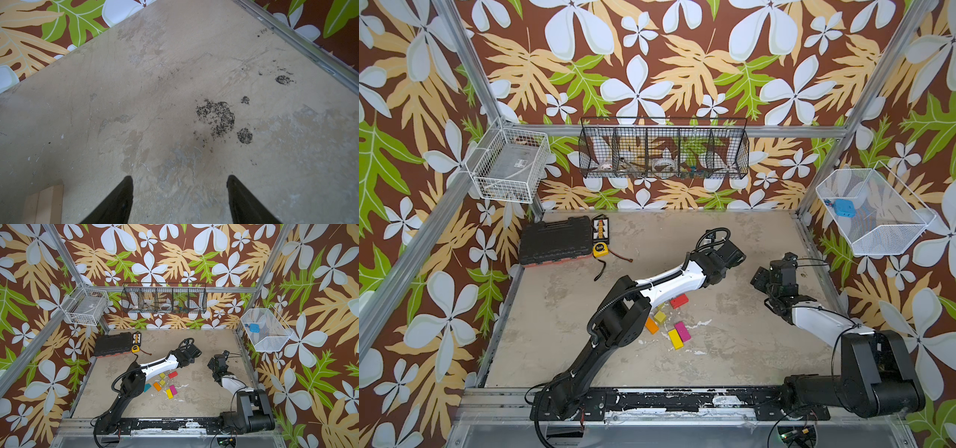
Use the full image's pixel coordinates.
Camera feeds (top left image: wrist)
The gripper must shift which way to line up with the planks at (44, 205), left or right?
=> Left
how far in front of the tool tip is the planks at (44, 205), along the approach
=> 43 millimeters
